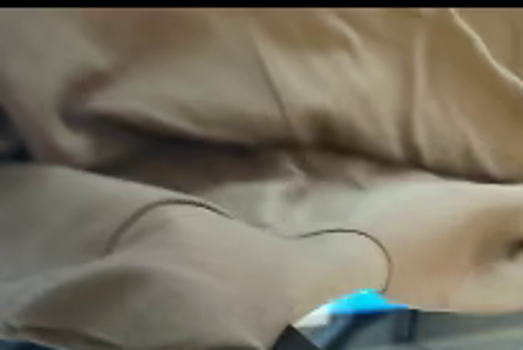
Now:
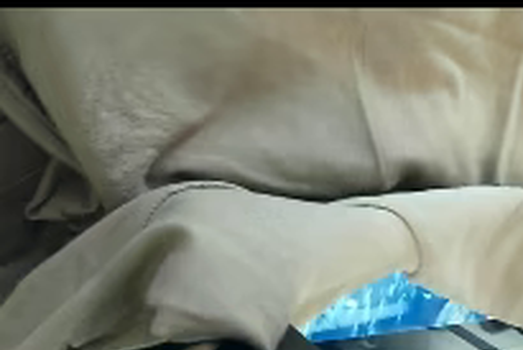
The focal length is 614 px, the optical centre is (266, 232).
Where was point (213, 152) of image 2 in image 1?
[130, 103]
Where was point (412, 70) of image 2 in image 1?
[316, 39]
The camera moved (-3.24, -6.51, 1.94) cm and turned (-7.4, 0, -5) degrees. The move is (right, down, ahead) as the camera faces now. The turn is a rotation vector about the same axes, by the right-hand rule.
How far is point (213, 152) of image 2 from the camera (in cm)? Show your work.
Same point in image 1: (130, 103)
Lens distortion: small
Without the rotation = (130, 103) rotated by (7.4, 0, 5) degrees = (141, 5)
Parallax in y = 5 - 152 = -147 px
Pixels from centre = 5 - 232 = -227 px
Depth = (focal length * move down - pixels from centre * move ahead) / parallax = (614 * (-6.51) - (-227) * 1.94) / (-147) = (-3997.14 - (-440.38)) / (-147) = -3556.76 / (-147) = 24.2 cm
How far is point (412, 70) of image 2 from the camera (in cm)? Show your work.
Same point in image 1: (316, 39)
Lens distortion: small
Without the rotation = (316, 39) rotated by (7.4, 0, 5) degrees = (340, -47)
Parallax in y = -47 - 70 = -117 px
Pixels from centre = -47 - 232 = -279 px
Depth = (focal length * move down - pixels from centre * move ahead) / parallax = (614 * (-6.51) - (-279) * 1.94) / (-117) = (-3997.14 - (-541.26)) / (-117) = -3455.88 / (-117) = 29.5 cm
